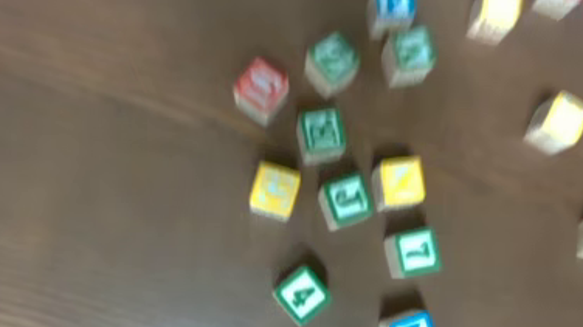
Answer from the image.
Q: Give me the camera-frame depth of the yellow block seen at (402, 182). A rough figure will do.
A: 37 cm
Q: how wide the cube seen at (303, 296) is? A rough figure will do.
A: 3 cm
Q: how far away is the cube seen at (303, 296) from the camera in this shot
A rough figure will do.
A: 35 cm
